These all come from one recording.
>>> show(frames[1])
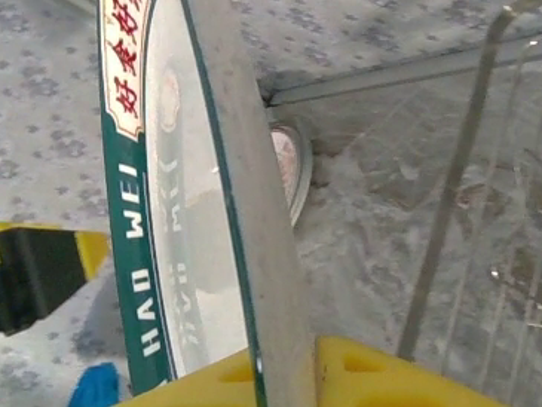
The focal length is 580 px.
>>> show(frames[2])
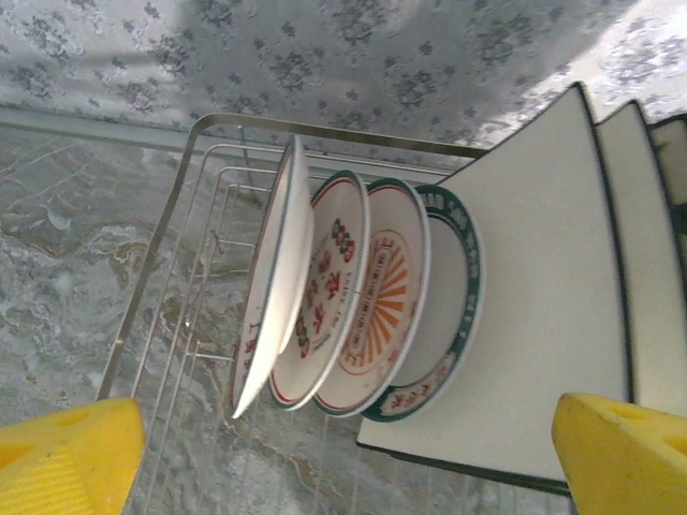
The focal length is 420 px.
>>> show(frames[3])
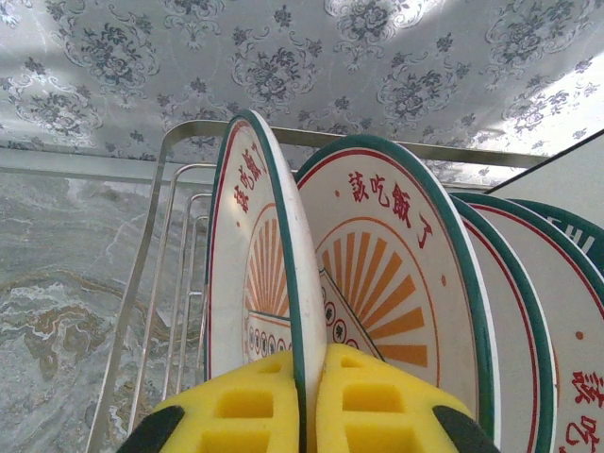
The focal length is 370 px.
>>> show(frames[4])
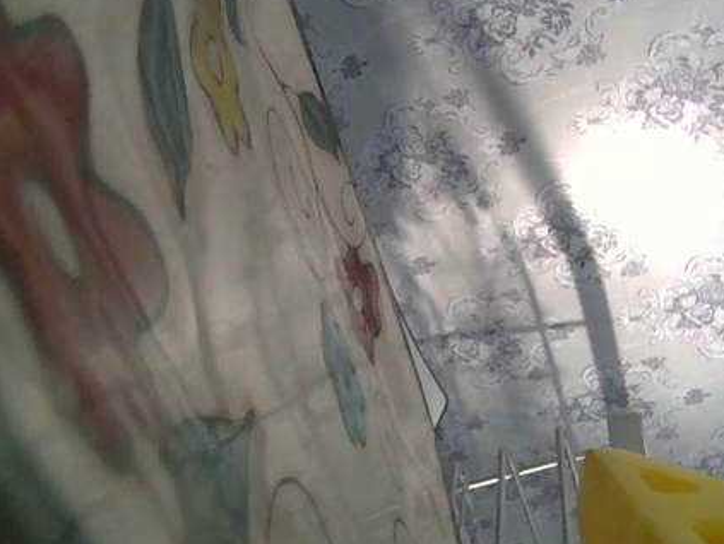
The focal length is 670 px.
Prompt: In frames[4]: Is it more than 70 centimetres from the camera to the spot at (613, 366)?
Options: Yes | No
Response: No

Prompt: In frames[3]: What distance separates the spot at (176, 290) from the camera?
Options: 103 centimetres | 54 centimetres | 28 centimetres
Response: 28 centimetres

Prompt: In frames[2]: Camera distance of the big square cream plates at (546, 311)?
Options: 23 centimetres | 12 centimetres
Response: 23 centimetres

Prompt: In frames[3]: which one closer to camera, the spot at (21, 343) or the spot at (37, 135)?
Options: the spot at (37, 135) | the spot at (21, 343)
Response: the spot at (21, 343)

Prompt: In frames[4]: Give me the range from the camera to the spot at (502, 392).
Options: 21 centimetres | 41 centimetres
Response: 41 centimetres

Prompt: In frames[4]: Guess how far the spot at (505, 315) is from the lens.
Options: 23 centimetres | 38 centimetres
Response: 38 centimetres

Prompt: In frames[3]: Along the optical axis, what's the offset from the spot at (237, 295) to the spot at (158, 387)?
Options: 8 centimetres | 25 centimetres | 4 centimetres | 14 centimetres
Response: 8 centimetres

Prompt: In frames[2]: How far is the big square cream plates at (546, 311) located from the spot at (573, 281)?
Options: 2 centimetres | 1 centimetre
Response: 2 centimetres

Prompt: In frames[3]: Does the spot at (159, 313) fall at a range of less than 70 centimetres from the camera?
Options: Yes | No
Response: Yes

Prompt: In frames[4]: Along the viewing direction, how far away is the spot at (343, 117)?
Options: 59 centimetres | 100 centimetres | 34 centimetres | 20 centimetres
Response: 34 centimetres

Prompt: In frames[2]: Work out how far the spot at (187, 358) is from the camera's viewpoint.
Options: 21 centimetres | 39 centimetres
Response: 39 centimetres

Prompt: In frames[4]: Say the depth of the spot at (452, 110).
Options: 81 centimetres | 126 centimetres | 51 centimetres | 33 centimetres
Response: 33 centimetres

